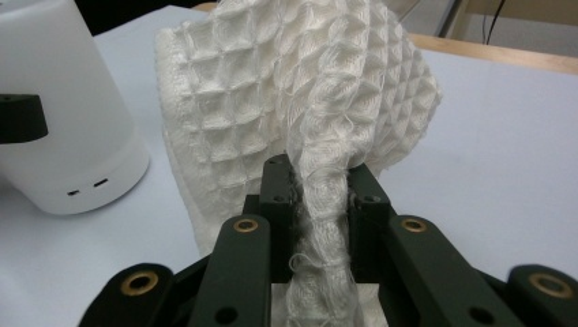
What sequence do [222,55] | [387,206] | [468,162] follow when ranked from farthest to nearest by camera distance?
[468,162], [222,55], [387,206]

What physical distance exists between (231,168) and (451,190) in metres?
0.16

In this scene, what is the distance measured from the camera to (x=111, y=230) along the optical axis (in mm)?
197

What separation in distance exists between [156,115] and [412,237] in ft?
0.92

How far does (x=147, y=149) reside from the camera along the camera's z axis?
25.4 centimetres

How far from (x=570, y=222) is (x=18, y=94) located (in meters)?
0.32

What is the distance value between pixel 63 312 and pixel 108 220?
0.198 ft

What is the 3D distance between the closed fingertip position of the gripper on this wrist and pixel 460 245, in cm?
11.6

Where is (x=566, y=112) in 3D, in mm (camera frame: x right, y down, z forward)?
(236, -43, 250)

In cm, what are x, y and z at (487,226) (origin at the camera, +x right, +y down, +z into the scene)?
(12.1, 3.9, 17.9)

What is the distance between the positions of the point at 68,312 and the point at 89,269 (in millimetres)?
25

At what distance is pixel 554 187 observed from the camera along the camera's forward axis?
196 millimetres

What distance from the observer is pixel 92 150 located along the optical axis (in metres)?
0.19

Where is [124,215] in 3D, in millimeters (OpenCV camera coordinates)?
(-114, 37, 205)

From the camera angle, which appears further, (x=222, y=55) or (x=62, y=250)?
(x=62, y=250)

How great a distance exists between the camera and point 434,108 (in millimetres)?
139

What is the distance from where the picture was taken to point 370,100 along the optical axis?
0.302 ft

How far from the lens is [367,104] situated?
9.2 cm

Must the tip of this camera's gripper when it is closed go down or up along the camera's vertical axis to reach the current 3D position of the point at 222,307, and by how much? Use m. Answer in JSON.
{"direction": "down", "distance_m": 0.017}

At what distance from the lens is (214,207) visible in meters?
0.11

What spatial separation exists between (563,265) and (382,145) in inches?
5.34

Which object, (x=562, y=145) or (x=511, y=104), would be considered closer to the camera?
(x=562, y=145)

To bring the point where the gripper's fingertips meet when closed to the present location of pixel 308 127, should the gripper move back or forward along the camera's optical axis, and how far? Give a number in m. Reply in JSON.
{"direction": "back", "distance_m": 0.024}

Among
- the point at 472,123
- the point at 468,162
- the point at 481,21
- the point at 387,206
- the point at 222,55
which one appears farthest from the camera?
the point at 481,21

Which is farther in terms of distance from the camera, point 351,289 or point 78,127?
point 78,127

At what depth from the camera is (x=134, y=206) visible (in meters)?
0.21

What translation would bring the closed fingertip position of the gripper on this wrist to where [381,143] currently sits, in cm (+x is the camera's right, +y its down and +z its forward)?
(2.7, -1.4, 0.2)
